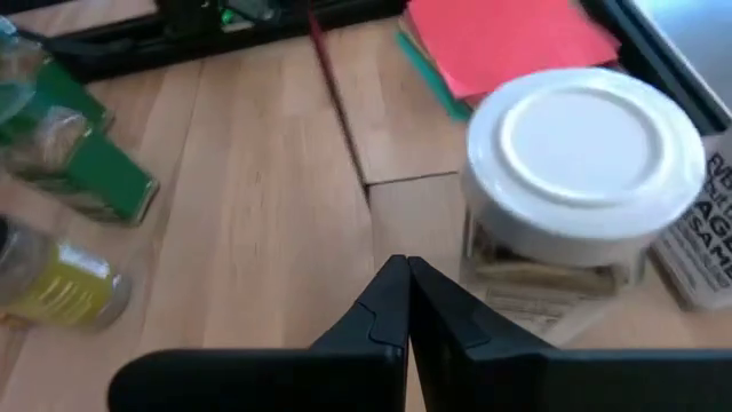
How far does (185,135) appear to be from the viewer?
0.327m

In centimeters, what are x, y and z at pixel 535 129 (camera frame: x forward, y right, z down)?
(7.7, 3.4, -1.7)

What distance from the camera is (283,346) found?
21.7 cm

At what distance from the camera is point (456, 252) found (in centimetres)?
18.0

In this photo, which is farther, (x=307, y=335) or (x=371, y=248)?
(x=371, y=248)

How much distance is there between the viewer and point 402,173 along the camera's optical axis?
0.871ft

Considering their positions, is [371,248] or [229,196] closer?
[371,248]

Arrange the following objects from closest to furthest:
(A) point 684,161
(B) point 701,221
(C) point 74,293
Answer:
(A) point 684,161 → (B) point 701,221 → (C) point 74,293

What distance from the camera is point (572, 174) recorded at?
0.230 feet

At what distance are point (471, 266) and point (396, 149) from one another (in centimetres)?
19.1

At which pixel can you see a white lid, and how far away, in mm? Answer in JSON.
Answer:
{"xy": [586, 144], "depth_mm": 73}

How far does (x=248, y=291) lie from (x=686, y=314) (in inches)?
8.93

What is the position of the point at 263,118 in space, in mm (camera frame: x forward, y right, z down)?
(320, -95, -79)

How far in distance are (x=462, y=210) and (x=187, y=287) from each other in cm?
18.8

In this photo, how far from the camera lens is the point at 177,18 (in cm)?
35.1

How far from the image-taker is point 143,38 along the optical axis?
38.6cm

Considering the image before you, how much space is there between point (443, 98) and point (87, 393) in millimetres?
311

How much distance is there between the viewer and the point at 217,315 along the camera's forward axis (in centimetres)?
23.4
